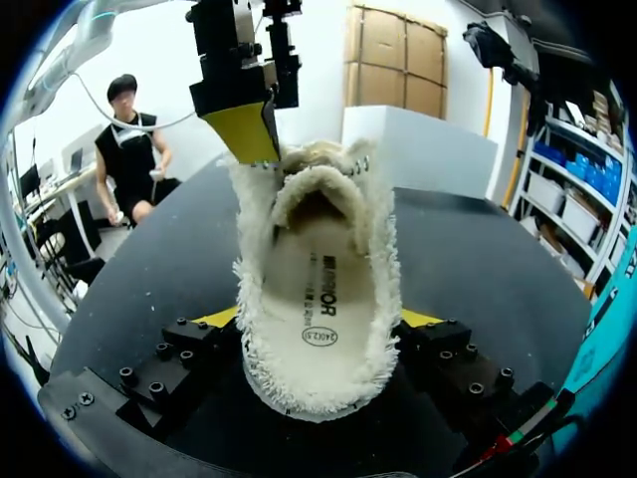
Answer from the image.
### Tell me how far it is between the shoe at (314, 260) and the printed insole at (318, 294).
0.026 meters

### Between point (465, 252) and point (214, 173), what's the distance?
0.445 meters

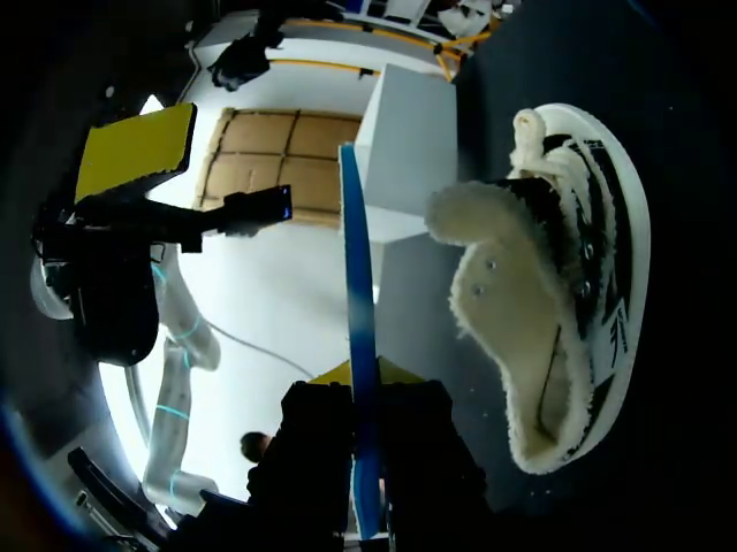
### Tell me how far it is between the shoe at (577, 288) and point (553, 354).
0.094 meters

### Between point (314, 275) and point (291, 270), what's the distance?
0.149 meters

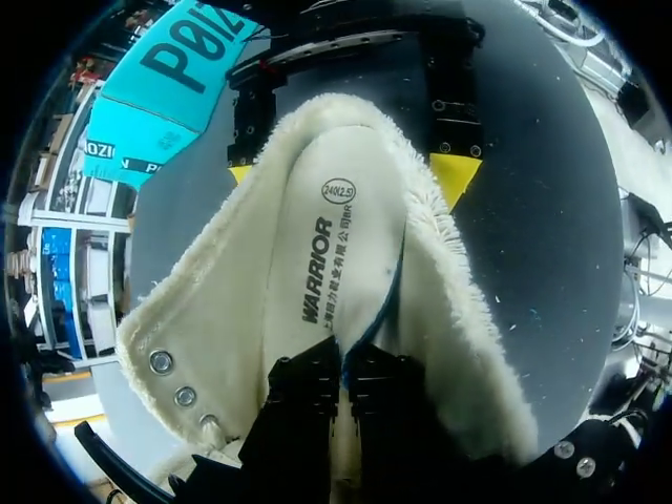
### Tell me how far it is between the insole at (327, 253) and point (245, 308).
0.046 meters

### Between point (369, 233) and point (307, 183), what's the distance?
0.039 meters

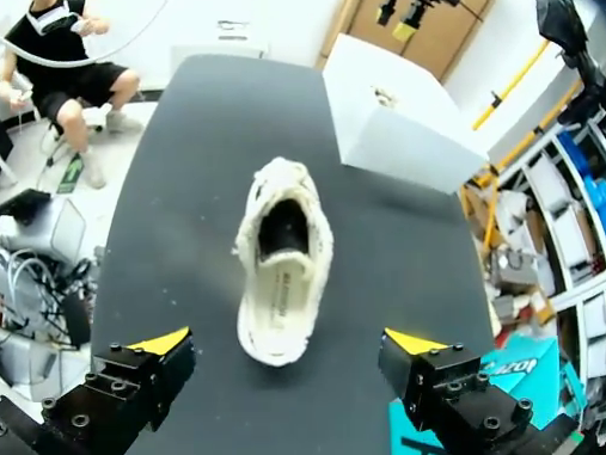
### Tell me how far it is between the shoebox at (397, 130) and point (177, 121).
0.384 meters

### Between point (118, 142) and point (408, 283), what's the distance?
1.603 meters

